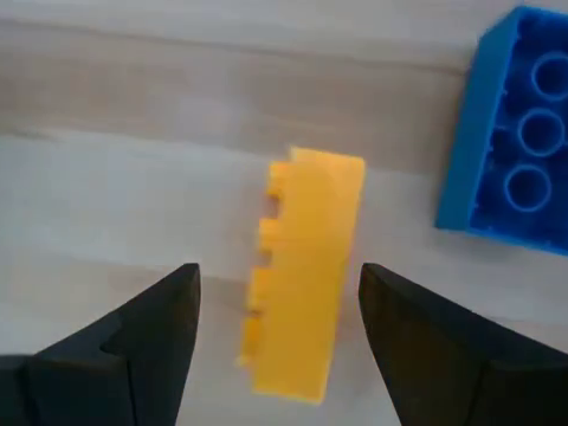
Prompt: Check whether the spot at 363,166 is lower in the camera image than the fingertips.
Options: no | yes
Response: no

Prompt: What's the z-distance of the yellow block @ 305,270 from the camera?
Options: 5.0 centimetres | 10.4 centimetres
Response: 10.4 centimetres

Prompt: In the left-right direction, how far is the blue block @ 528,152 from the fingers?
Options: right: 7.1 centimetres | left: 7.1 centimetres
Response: right: 7.1 centimetres

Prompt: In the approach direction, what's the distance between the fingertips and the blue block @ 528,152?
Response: 1.3 centimetres

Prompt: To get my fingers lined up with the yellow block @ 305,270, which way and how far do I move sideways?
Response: right: 0.6 centimetres

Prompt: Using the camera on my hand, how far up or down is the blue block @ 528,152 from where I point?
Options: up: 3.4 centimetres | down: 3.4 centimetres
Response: up: 3.4 centimetres

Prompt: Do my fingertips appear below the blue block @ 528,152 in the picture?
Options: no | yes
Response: yes

